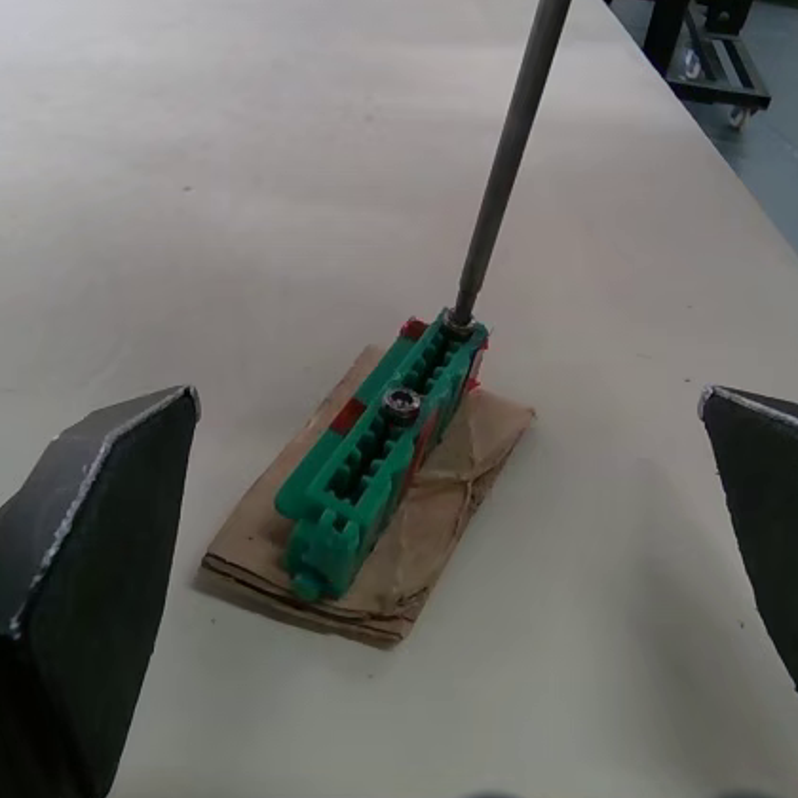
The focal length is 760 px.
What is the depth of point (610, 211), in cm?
16.7
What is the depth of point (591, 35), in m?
0.26
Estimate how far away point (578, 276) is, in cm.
14.8
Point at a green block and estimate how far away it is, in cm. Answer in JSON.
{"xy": [341, 498], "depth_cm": 9.3}
